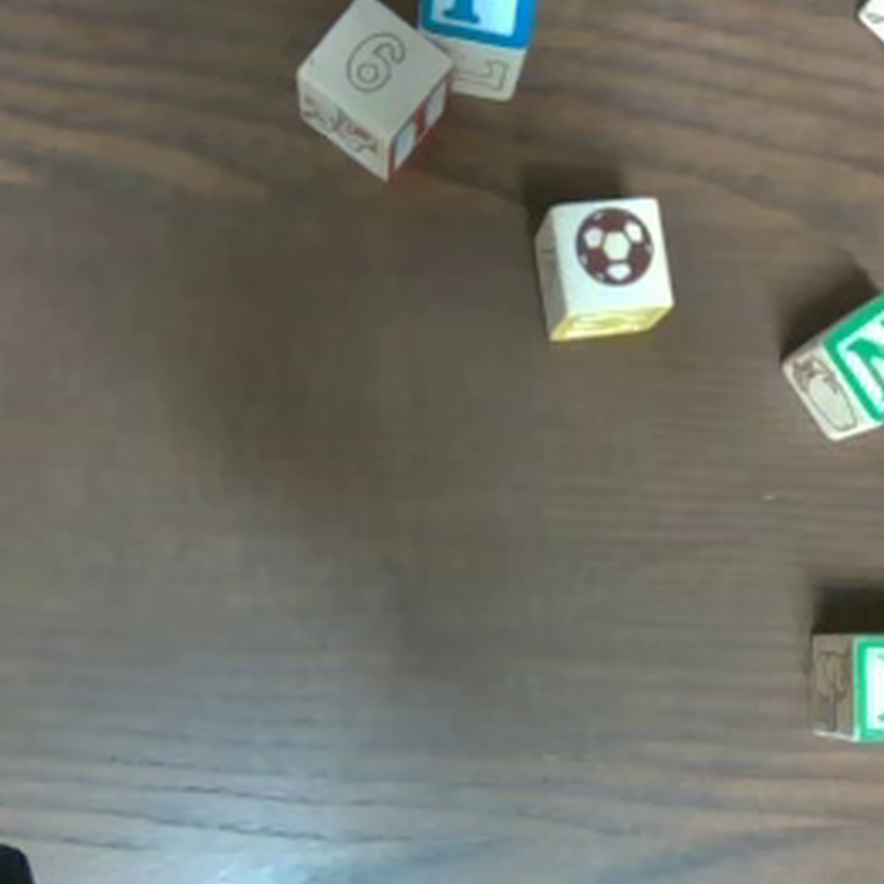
If you scanned the image starting at its left edge, which would you reach last, the cube at 376,75 or the wooden block at 862,372?
the wooden block
Sweeping the wooden block at 862,372 away from the cube at 376,75 means moving it which way in the image, right or left?
right
